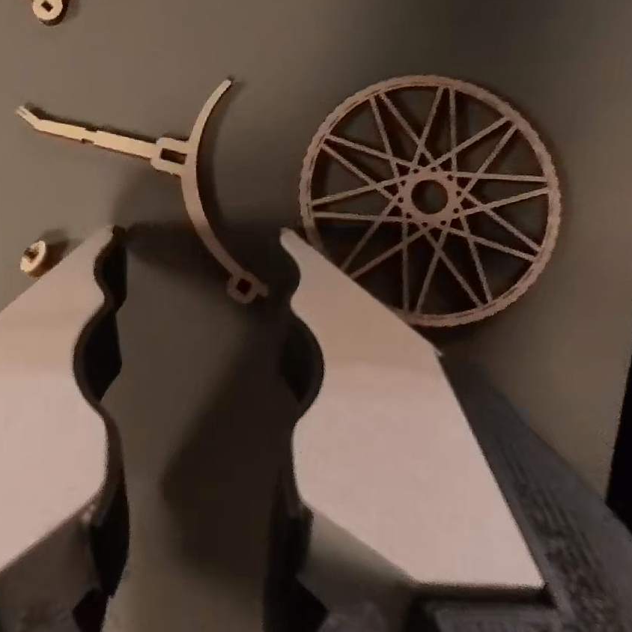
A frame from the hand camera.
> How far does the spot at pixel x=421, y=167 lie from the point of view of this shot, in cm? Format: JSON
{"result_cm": 16.1}
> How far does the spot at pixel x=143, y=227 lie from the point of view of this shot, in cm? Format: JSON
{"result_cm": 14.9}
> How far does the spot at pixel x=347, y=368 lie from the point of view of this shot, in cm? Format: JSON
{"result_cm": 9.6}
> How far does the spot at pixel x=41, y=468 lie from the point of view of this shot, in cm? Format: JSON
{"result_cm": 7.1}
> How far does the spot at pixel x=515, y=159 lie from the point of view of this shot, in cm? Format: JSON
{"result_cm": 16.9}
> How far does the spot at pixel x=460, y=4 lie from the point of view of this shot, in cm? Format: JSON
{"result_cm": 17.2}
